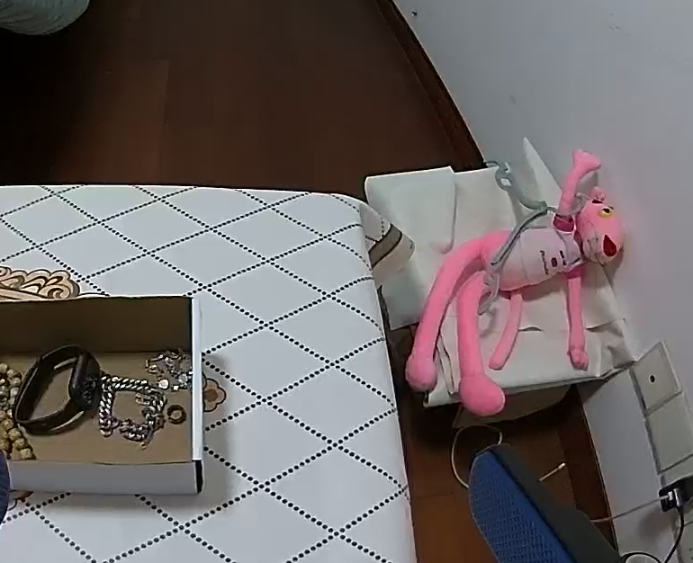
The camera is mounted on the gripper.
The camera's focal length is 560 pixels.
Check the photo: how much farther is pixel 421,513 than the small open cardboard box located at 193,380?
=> Pixel 421,513 is farther by 49.7 centimeters.
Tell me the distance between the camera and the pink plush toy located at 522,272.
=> 83.8 centimeters, roughly.
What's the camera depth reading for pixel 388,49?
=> It's about 169.2 centimeters away.
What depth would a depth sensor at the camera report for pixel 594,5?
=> Its depth is about 78.5 centimeters.
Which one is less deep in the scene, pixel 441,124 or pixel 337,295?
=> Pixel 337,295, by the look of it.
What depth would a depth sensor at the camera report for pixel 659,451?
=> It's roughly 70.2 centimeters from the lens.
